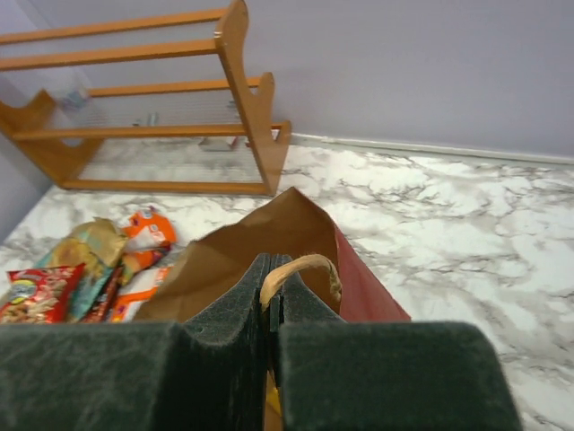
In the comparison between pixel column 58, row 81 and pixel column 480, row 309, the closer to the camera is pixel column 480, row 309.
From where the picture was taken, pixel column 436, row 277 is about 509 mm away.
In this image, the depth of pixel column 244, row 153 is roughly 746 mm.
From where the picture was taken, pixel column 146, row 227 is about 612 mm away.
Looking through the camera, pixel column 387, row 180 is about 635 mm away.
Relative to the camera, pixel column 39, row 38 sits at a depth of 566 mm.
